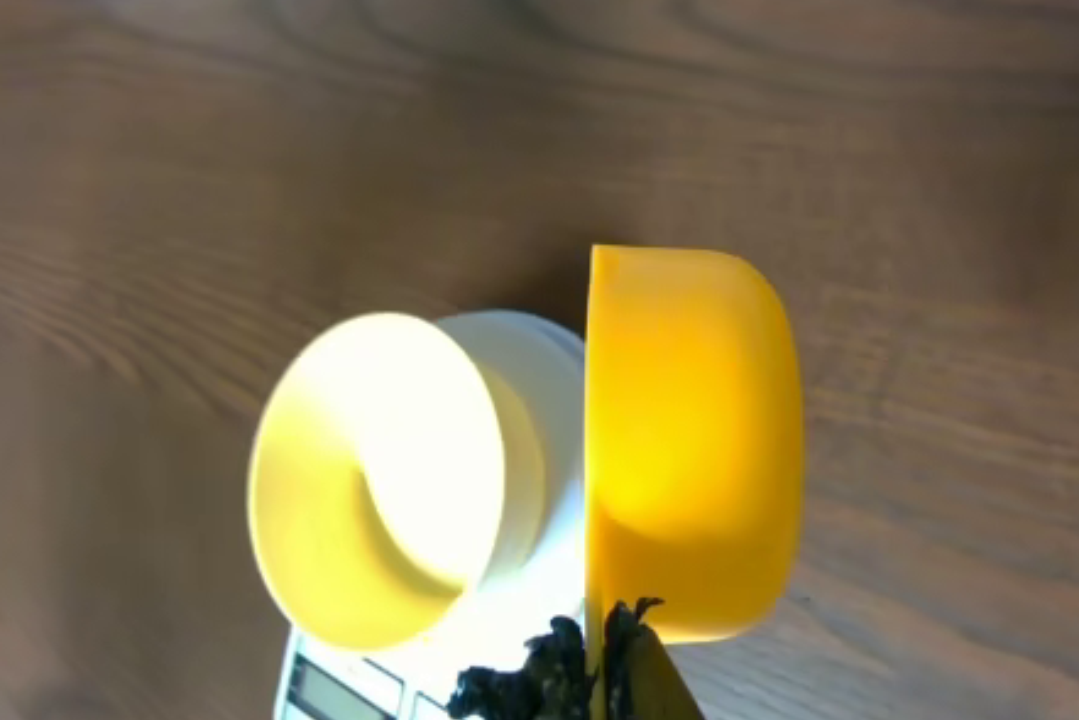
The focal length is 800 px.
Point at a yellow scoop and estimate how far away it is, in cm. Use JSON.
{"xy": [691, 353], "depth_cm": 10.9}
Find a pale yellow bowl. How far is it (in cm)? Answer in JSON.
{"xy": [397, 451], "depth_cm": 32.5}
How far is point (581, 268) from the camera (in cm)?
34.5
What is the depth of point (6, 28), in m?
0.661
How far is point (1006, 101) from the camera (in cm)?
27.3
